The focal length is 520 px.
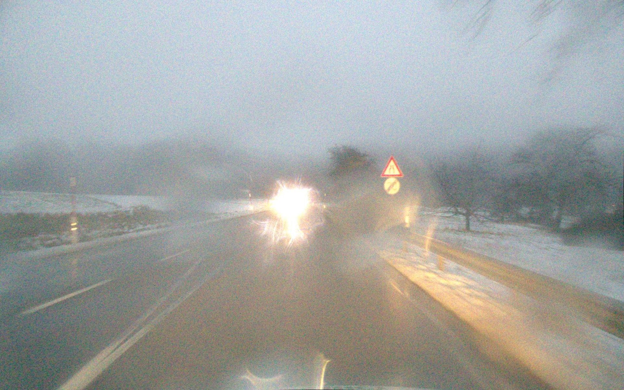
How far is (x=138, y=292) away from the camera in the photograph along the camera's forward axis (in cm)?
817

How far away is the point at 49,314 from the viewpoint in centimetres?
707

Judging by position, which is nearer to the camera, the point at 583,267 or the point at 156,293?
the point at 156,293

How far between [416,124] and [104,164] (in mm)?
11052

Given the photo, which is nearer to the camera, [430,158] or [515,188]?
[430,158]

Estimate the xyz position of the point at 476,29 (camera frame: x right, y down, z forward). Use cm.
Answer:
(177, -173, 585)

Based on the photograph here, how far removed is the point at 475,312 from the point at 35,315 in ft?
19.1

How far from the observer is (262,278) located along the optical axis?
9.70 metres

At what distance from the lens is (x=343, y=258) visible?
499 inches

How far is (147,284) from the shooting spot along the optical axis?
916cm

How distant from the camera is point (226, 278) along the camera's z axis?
9717mm

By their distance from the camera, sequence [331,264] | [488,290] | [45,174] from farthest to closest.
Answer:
1. [45,174]
2. [331,264]
3. [488,290]

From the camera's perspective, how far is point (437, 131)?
18472 millimetres

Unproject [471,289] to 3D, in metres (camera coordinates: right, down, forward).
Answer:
(2.42, 1.46, 8.24)

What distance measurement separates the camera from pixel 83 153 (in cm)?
1803

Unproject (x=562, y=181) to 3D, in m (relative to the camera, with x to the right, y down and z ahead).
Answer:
(24.34, -0.95, 52.01)

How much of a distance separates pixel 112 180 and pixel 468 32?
15.5m

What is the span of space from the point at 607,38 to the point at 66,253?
1404 cm

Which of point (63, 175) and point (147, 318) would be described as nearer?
point (147, 318)

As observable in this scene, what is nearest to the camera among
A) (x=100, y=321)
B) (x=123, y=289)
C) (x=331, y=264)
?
(x=100, y=321)

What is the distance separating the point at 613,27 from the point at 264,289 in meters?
6.00

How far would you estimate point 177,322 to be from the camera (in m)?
6.55

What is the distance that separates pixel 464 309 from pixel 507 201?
39.8 metres
